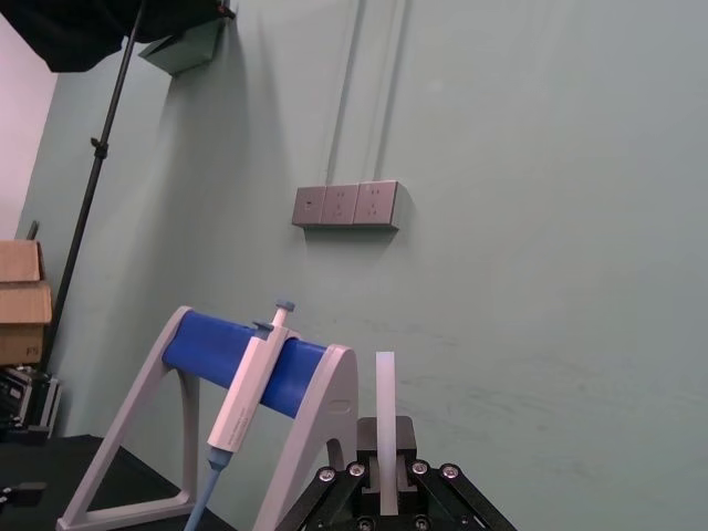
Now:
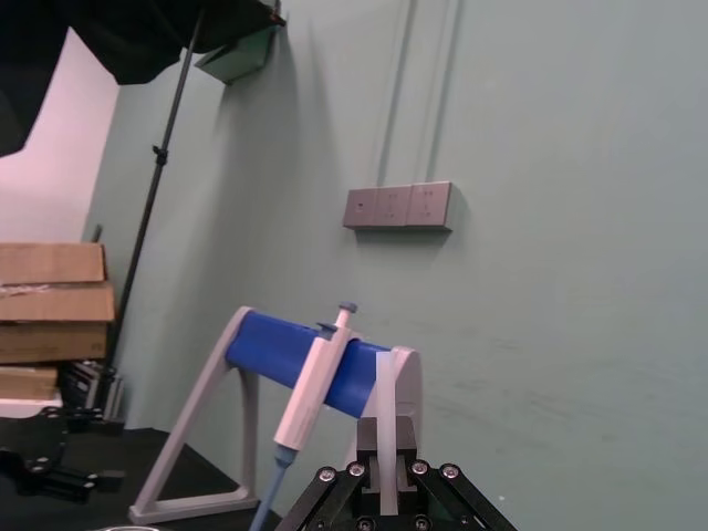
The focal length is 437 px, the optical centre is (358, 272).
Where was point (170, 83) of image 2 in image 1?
[112, 73]
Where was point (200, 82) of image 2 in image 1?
[145, 73]
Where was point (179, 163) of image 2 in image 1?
[120, 157]
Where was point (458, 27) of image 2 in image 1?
[405, 28]
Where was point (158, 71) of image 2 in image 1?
[97, 60]
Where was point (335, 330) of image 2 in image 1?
[271, 329]
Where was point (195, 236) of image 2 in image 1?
[139, 233]
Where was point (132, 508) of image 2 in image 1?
[59, 520]
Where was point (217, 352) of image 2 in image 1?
[154, 353]
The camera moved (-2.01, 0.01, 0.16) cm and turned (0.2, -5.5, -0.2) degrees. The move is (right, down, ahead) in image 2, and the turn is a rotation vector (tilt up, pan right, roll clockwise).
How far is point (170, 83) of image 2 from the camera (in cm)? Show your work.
Same point in image 1: (112, 73)
Lens distortion: small
Corrected for the turn = (112, 73) rotated by (-0.2, 5.5, 0.2) degrees = (166, 83)
Shift in x = 166 - 170 = -4 px, too small to triangulate
Depth: about 197.8 cm
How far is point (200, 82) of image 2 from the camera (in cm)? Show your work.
Same point in image 1: (145, 73)
Lens distortion: small
Corrected for the turn = (145, 73) rotated by (-0.2, 5.5, 0.2) degrees = (196, 82)
Shift in x = 196 - 200 = -4 px, too small to triangulate
Depth: about 176.9 cm
